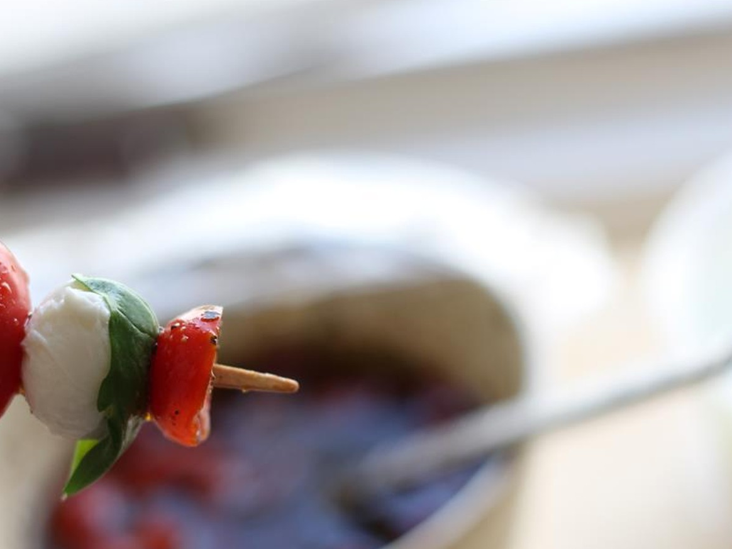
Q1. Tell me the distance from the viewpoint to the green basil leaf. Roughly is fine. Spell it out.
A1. Two hundred thirty-two millimetres

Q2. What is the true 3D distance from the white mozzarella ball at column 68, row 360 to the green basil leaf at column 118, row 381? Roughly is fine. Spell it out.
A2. Eight millimetres

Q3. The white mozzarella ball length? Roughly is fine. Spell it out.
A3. Twenty-three millimetres

